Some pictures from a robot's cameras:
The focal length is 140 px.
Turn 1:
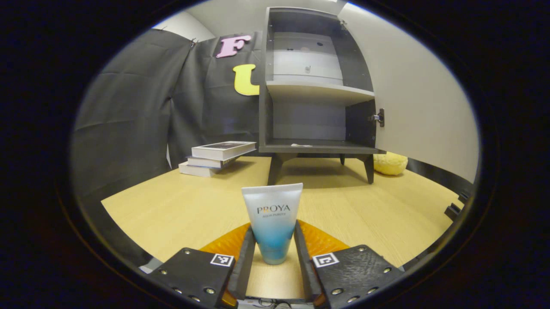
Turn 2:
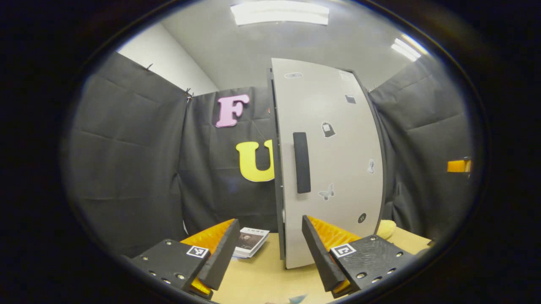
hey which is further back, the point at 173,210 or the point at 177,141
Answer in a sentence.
Of the point at 173,210 and the point at 177,141, the one with the larger depth is the point at 177,141.

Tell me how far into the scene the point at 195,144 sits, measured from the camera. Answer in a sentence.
The point at 195,144 appears at a camera distance of 99 cm.

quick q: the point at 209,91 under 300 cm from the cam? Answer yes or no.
yes

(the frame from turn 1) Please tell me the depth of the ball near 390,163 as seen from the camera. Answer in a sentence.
The distance from the camera to the ball near 390,163 is 40 cm.

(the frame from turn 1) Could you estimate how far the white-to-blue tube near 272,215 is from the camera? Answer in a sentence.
The white-to-blue tube near 272,215 has a depth from the camera of 11 cm.

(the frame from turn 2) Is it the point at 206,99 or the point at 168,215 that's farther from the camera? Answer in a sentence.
Measured from the camera, the farther of the point at 206,99 and the point at 168,215 is the point at 206,99.

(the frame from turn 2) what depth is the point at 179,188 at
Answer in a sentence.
The point at 179,188 lies at roughly 87 cm from the camera.

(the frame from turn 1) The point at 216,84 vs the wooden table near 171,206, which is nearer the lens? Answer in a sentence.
Weighing the point at 216,84 against the wooden table near 171,206 for camera distance, the nearer is the wooden table near 171,206.

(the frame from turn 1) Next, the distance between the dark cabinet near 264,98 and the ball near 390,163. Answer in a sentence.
Measured point to point, the dark cabinet near 264,98 and the ball near 390,163 are 54 cm apart.

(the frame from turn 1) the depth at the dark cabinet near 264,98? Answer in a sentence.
The depth of the dark cabinet near 264,98 is 35 cm.

